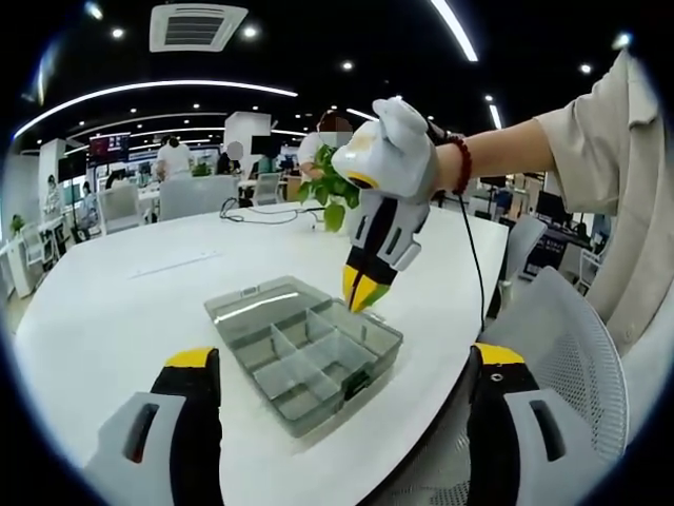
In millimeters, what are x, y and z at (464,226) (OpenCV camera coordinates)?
(709, -152, 1143)

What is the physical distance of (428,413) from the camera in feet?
0.577

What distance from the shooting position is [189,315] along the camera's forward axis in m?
0.284

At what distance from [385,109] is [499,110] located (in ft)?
17.197

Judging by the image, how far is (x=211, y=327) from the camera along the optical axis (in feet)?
0.895

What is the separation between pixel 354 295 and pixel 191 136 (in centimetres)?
703.3

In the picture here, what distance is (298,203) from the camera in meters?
1.287

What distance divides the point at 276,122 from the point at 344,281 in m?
6.277

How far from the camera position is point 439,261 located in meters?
0.586

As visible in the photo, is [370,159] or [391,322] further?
[391,322]

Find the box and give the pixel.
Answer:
[276,405]

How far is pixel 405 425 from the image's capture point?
0.165m

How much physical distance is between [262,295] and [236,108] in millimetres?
5941

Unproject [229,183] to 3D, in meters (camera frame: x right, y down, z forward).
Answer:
(-0.635, -0.382, 1.087)

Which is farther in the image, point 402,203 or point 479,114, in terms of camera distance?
point 479,114

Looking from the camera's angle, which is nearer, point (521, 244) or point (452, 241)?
point (452, 241)

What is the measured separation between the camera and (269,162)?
3602 mm

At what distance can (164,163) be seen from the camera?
1.535 m
